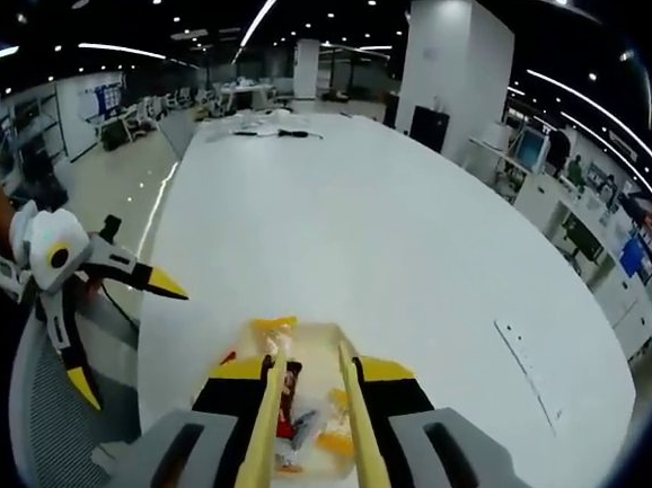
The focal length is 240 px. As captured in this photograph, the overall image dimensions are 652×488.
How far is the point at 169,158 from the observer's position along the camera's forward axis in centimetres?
320.8

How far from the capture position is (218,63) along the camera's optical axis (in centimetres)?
416.5

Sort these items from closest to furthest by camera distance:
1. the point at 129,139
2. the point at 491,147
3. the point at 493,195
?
the point at 493,195, the point at 491,147, the point at 129,139

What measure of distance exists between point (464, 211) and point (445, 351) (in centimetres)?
49.5

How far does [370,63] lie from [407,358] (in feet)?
21.048

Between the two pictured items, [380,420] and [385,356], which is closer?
[380,420]

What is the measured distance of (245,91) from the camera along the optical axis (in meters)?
4.218

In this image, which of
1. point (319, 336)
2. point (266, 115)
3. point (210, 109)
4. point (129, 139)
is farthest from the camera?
point (210, 109)

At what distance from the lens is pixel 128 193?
7.756ft

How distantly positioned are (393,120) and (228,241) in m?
3.382

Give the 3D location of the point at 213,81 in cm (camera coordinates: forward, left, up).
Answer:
(445.4, 272.3, 411.4)

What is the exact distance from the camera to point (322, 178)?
679 mm

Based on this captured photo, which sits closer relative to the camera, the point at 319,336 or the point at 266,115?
the point at 319,336

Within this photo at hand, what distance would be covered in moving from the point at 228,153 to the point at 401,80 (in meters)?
3.052

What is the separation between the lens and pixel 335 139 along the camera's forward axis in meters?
1.032

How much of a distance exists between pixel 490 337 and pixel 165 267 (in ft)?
1.962

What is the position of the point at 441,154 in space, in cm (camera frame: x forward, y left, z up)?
(243.3, -136.4, 105.2)

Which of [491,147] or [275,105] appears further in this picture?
[275,105]

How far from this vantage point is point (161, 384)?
0.216 metres

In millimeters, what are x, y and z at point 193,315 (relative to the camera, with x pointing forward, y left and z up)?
(308, 199, -106)

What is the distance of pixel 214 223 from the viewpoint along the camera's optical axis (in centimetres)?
47.6

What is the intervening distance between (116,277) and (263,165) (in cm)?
61.8

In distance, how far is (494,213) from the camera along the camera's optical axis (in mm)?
673
